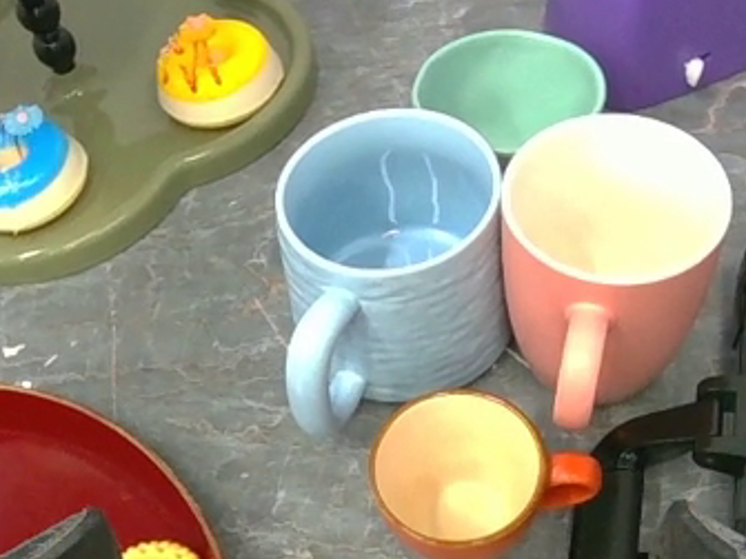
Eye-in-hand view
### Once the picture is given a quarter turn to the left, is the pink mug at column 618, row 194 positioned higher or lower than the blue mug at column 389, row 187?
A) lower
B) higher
B

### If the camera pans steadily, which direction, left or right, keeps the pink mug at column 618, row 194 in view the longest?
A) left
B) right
B

